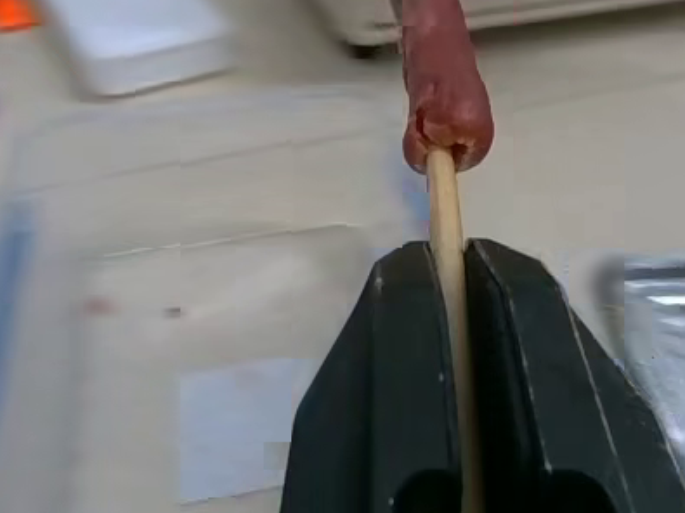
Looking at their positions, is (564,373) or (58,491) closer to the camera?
(564,373)

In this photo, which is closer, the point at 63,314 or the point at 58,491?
the point at 58,491

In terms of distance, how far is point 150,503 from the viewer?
0.211 meters

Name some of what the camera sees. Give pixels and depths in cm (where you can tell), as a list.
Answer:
- wooden skewer (448, 259)
- sausage (441, 61): 11.9 cm

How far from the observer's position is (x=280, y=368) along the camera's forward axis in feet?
0.812

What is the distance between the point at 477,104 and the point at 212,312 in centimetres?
17.5

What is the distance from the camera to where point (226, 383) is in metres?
0.242

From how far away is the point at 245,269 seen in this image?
11.15 inches

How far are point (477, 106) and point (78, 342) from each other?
7.64 inches

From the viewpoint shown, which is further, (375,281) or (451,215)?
(451,215)

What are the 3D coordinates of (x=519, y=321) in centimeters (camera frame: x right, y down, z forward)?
(1.8, 0.7, 7.0)

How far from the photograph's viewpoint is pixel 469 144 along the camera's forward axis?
0.114 metres

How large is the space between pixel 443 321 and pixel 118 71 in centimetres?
35.0

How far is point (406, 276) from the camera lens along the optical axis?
0.078m

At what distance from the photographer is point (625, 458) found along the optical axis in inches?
2.33

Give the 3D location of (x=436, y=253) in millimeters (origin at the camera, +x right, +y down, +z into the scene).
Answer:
(13, 0, 97)

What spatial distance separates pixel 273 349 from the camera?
0.254 metres

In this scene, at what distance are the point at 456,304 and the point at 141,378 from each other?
0.598 ft
